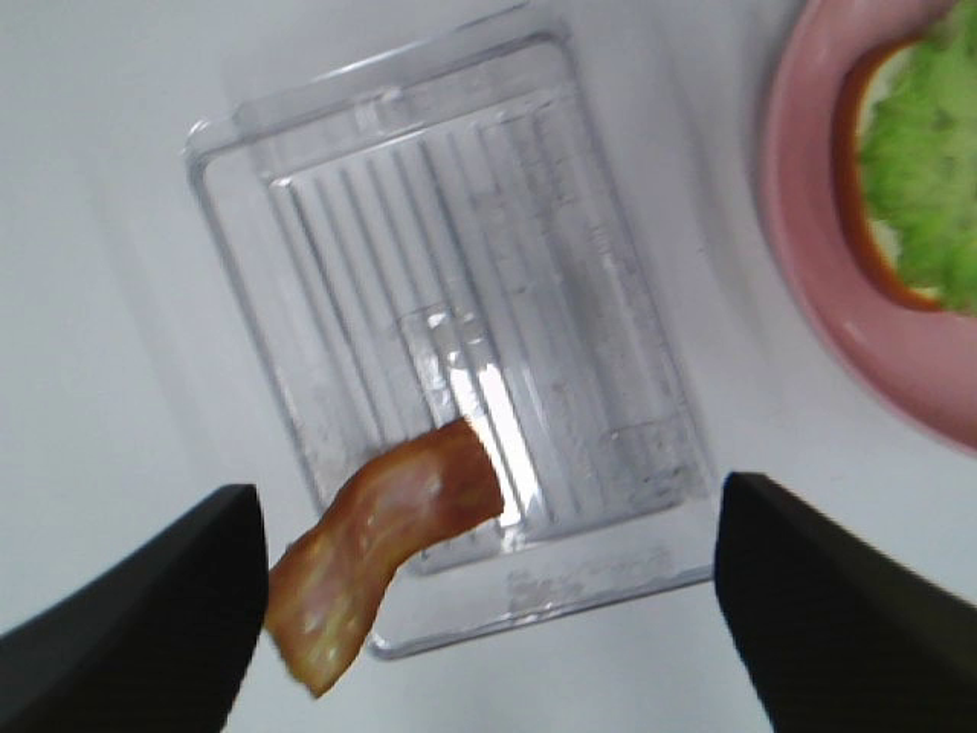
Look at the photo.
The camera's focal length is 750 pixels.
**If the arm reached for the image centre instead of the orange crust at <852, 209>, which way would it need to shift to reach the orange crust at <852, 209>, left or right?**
right

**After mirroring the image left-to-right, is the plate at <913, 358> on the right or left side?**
left

